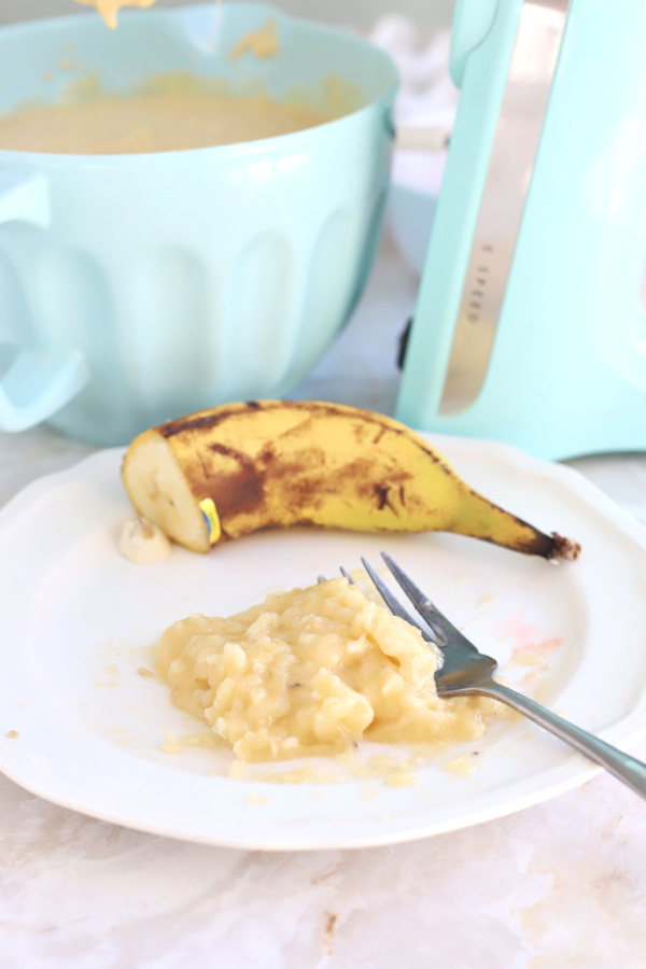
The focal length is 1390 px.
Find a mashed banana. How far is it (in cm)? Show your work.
Location: (312, 675)
Edge pixels: (157, 659), (493, 704)
Size in the image = √((493 − 157)² + (704 − 659)²) = 339 px
Actual size ≈ 8.9 cm
Distance = focal length × actual size / size in the image = 1390 × 8.9 / 339 = 36.5 cm
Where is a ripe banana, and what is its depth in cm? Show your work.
Location: (309, 478)
Edge pixels: (125, 455), (577, 546)
Size in the image = √((577 − 125)² + (546 − 455)²) = 461 px
Actual size ≈ 14.7 cm
Distance = focal length × actual size / size in the image = 1390 × 14.7 / 461 = 44.3 cm
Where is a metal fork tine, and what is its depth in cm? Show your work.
Location: (423, 604)
Edge pixels: (381, 552), (469, 644)
Size in the image = √((469 − 381)² + (644 − 552)²) = 127 px
Actual size ≈ 3.6 cm
Distance = focal length × actual size / size in the image = 1390 × 3.6 / 127 = 39.4 cm
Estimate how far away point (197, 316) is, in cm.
46.0
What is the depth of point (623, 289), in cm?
45.9
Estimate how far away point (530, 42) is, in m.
0.419
